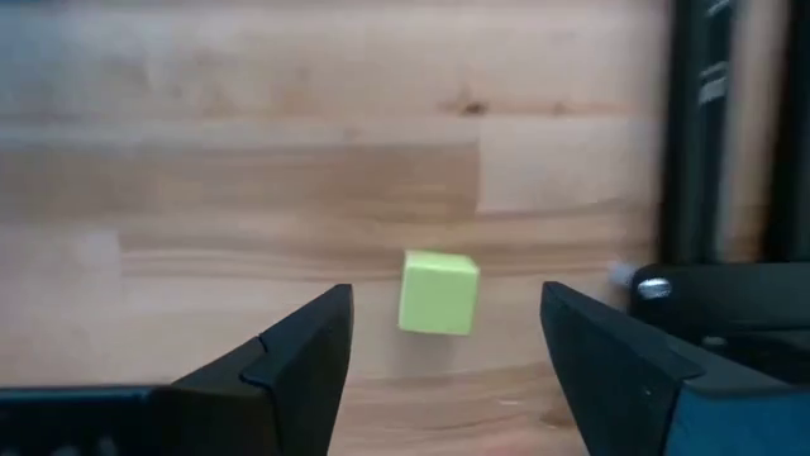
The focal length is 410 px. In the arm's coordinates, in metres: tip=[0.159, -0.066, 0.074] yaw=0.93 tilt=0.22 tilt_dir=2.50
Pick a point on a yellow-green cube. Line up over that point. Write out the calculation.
Yellow-green cube: at (441, 294)
Where the gripper would land: (432, 240)
Gap right in the picture ≈ 0.002 m
Gap up in the picture ≈ -0.017 m
Picture right, in the arm's axes = (cos(yaw), sin(yaw)) = (cos(0.93), sin(0.93)) = (0.598, 0.802)
Picture up, in the arm's axes = (-sin(yaw), cos(yaw)) = (-0.802, 0.598)
Move = gap right × picture right + gap up × picture up = 0.002 × (0.598, 0.802) + (-0.017) × (-0.802, 0.598) = (0.015, -0.009) m
Target = tip + move = (0.159, -0.066) + (0.015, -0.009) = (0.174, -0.075) m
Distance to move = √(0.015² + (-0.009)²) = 0.017 m
Already lined up (within 0.02 m)? 0.017 < 0.02, so yes
